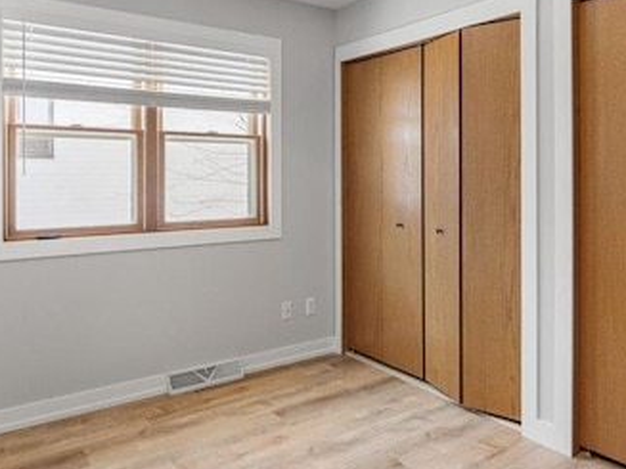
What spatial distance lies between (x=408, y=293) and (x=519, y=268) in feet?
3.05

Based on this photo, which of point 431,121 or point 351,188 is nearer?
point 431,121

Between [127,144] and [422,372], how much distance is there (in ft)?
7.45

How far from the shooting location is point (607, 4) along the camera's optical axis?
2.29m

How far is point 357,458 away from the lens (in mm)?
2686

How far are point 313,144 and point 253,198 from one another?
58 cm

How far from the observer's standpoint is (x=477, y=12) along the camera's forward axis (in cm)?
284

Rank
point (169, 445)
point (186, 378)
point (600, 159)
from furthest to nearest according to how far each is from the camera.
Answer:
1. point (186, 378)
2. point (169, 445)
3. point (600, 159)

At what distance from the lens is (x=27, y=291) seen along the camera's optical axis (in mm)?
3089

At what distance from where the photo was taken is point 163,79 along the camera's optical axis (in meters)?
3.36

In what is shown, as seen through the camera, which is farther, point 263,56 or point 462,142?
point 263,56

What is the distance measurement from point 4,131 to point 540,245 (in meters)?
2.79

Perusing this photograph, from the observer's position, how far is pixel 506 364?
2.94 meters

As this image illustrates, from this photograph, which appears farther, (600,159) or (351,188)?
(351,188)

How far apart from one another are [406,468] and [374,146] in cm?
203

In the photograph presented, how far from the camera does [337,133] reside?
4.04 meters

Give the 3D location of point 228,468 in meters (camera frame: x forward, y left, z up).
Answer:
(2.66, 0.36, -1.03)

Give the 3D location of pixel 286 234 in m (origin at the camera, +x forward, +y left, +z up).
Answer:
(3.94, 0.17, 0.02)

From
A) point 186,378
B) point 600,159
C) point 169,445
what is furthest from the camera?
point 186,378

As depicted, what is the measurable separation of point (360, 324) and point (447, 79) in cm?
186

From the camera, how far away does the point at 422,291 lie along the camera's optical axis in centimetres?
350

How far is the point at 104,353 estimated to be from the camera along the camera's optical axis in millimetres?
3334

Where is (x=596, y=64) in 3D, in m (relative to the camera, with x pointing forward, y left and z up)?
(2.36, -1.29, 0.78)
